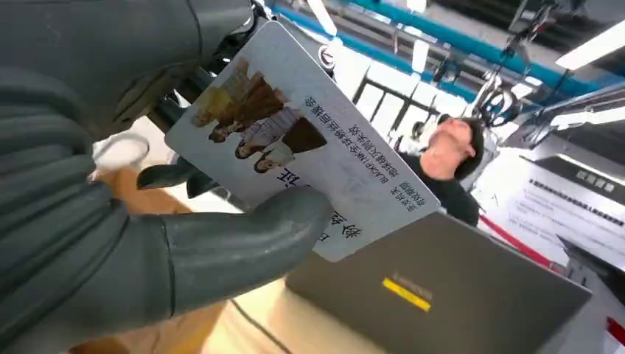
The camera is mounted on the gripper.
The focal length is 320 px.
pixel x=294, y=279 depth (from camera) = 0.56 m
